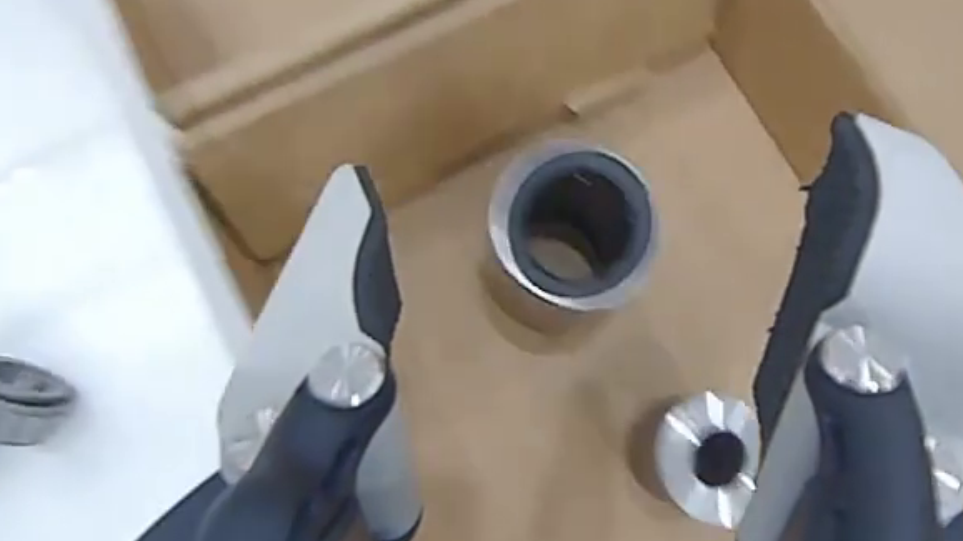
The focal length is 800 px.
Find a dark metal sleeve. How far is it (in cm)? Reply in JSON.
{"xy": [575, 237], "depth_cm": 26.4}
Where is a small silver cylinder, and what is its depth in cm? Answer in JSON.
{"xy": [708, 456], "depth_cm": 23.7}
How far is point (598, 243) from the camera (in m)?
0.258
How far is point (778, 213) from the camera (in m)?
0.309
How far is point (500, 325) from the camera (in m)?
0.290
